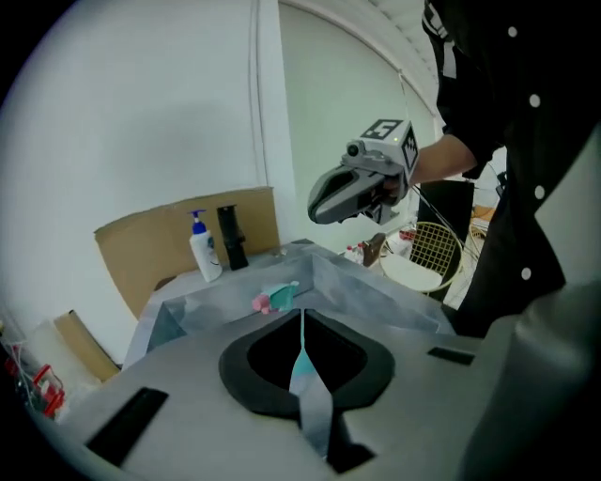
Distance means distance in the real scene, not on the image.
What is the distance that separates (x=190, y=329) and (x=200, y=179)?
43.4cm

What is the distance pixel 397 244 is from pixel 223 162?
59.87 inches

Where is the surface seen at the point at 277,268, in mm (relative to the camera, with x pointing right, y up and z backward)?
(-63, -82, -384)

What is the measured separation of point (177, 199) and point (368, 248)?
3.487 feet

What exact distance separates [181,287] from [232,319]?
16.7cm

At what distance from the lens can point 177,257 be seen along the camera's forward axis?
36.2 cm

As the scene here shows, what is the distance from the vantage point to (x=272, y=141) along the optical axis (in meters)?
0.422

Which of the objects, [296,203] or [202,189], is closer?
[202,189]

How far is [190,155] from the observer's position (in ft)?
1.072

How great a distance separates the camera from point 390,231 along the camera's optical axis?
4.272 feet

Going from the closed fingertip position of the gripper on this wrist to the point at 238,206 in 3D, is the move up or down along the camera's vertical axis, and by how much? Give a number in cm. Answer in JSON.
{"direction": "up", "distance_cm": 15.7}

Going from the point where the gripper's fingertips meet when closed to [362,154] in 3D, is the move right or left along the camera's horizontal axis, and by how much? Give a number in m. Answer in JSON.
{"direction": "right", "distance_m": 0.080}

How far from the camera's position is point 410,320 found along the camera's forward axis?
0.199m

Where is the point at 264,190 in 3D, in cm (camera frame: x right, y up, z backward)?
(-11.9, 16.2, -45.0)

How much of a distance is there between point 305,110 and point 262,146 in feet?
1.413

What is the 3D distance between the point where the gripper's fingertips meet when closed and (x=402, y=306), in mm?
218

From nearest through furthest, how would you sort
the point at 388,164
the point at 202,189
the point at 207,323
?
the point at 388,164, the point at 207,323, the point at 202,189

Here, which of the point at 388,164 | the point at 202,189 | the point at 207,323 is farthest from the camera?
the point at 202,189

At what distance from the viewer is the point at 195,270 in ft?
1.247

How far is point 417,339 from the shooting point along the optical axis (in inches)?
7.43

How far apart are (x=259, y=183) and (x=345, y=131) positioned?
700 millimetres

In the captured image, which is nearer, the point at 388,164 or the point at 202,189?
the point at 388,164

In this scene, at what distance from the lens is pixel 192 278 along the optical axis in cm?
33.3

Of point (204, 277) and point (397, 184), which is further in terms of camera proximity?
point (204, 277)

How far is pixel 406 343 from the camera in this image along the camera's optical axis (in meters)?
0.209

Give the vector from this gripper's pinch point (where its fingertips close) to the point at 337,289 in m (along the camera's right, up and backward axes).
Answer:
(0.094, -0.086, -0.258)

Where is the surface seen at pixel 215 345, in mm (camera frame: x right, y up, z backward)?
(-215, -271, -278)
